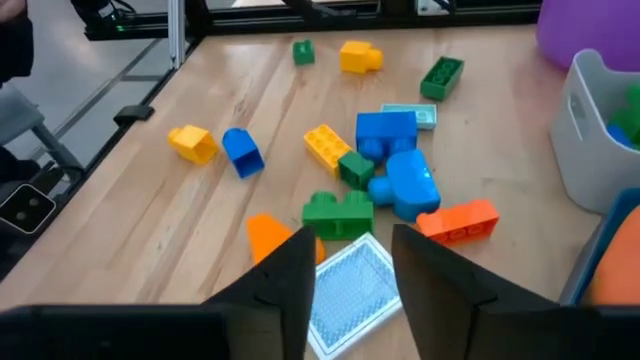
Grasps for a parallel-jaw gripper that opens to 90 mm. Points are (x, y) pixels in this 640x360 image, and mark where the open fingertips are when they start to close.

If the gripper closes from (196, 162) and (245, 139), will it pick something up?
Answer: No

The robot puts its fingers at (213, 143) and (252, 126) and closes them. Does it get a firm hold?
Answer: No

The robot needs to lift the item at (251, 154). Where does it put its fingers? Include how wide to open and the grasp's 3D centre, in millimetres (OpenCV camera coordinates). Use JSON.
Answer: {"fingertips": [[222, 165], [264, 145]], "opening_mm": 54, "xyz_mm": [-92, -30, 382]}

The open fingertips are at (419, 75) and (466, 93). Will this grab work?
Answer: Yes

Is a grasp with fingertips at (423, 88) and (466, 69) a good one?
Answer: No

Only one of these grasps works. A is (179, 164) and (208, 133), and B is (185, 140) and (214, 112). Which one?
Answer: A

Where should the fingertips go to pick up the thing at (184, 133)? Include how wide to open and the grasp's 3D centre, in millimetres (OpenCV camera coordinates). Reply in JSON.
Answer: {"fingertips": [[181, 165], [214, 135]], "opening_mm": 57, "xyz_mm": [-153, -39, 401]}

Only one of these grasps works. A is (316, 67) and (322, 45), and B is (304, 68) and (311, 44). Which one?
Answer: B

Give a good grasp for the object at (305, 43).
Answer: [[288, 58], [321, 54]]

